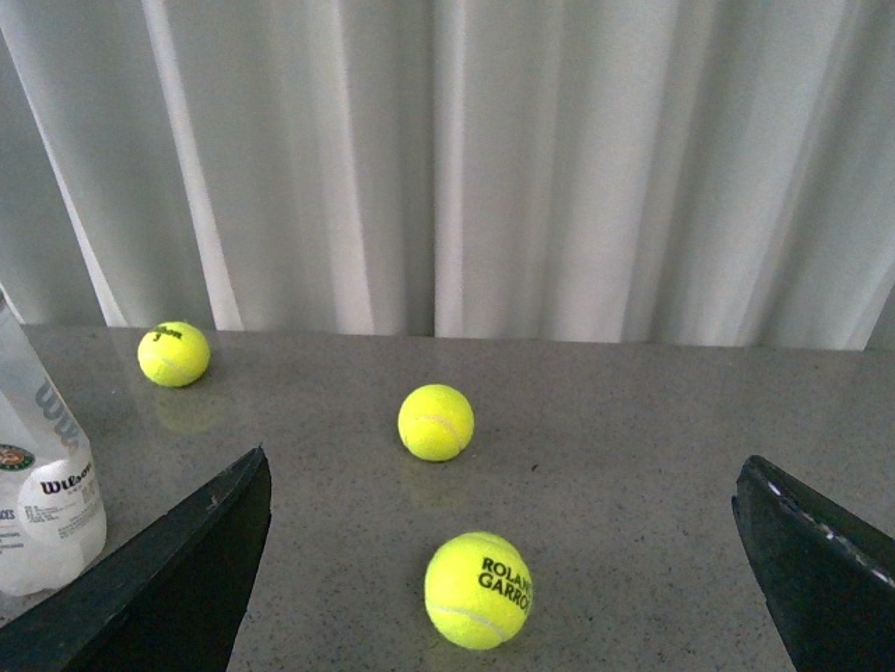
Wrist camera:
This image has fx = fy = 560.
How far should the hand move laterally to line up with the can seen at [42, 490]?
Compared with the fingertips, the can seen at [42, 490] sits off to the side by 26.0 cm left.
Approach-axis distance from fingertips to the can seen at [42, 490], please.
Moving straight along its axis, the tool tip reaches the level of the can seen at [42, 490] after 17.3 cm.
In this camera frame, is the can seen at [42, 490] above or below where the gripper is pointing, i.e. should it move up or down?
For the fingers to point right at the can seen at [42, 490], the wrist-cam view says move down.
